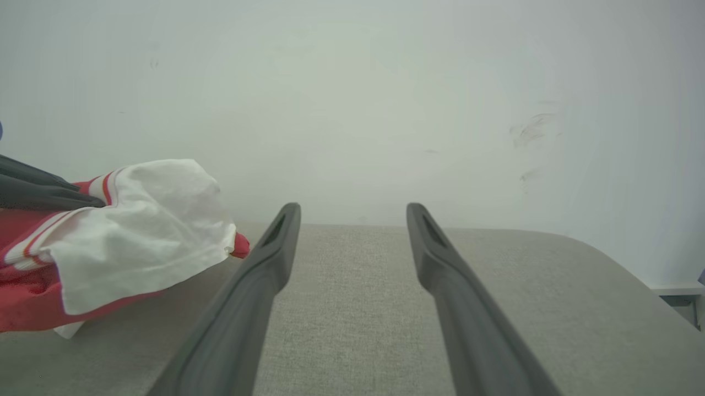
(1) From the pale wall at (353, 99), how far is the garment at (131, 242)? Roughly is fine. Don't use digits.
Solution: seventeen inches
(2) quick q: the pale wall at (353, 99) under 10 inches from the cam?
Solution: no
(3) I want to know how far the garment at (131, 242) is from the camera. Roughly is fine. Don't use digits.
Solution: seven inches
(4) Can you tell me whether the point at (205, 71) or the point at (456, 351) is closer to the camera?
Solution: the point at (456, 351)
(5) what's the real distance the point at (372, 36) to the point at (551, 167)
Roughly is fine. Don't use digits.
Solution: seventeen inches
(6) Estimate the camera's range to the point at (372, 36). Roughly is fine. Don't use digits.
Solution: eighteen inches
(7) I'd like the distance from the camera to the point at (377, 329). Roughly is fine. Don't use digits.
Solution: nine inches
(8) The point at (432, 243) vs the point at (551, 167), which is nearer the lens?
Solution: the point at (432, 243)
